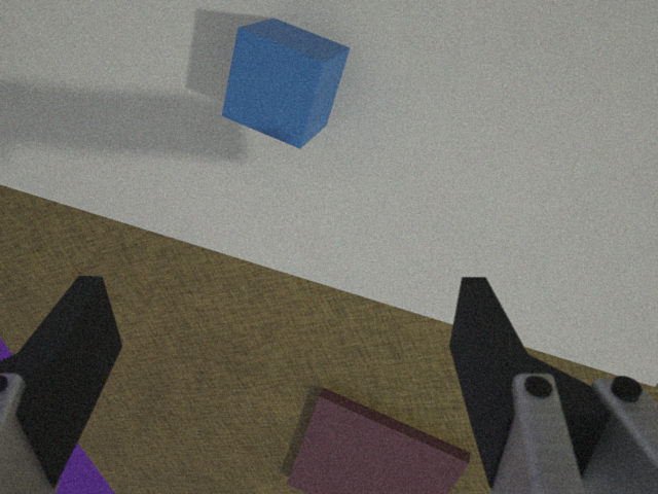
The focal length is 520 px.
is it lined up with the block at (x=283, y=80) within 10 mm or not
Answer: no
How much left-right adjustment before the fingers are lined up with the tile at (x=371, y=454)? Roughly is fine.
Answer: right by 36 mm
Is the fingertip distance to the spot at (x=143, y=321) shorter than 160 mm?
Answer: no
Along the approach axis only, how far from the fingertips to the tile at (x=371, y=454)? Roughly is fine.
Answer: 95 mm
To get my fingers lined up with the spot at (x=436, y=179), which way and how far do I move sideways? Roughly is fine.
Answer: right by 57 mm
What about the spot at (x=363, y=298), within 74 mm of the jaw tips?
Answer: no
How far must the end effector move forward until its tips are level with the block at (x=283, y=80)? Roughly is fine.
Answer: 96 mm
